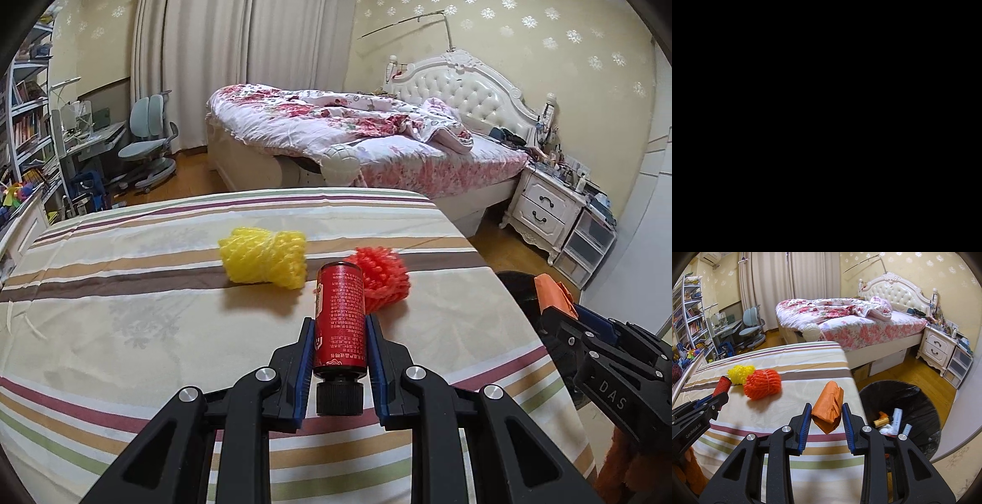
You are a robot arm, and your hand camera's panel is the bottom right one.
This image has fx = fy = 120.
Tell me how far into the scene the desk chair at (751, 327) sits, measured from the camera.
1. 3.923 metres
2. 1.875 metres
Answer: 2
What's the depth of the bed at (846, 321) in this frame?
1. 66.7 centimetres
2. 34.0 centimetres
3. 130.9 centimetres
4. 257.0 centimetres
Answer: 1
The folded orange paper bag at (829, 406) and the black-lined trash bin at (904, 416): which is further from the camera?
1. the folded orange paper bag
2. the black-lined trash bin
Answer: 2
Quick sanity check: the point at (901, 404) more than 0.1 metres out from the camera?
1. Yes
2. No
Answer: 1
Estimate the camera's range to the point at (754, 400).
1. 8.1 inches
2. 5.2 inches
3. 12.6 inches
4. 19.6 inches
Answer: 1
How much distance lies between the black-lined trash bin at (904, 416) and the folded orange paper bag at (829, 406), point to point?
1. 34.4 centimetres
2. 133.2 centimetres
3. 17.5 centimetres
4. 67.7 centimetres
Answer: 1
